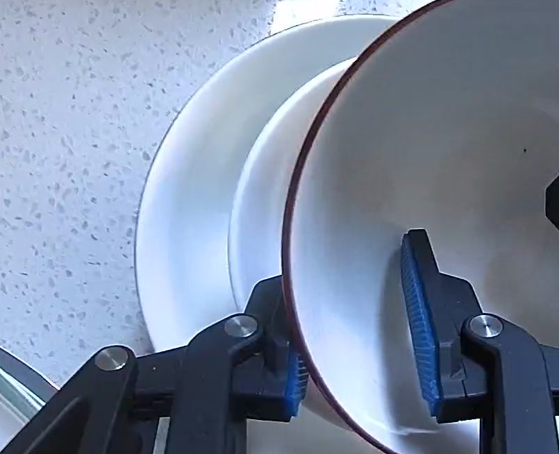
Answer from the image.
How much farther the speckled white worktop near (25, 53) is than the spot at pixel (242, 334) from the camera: 11.4 cm.
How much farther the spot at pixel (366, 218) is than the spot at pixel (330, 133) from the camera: 2.1 cm.
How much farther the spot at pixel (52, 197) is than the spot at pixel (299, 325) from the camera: 10.9 cm.
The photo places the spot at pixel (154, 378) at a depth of 8.0 cm.
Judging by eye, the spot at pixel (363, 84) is 9.3 cm from the camera.
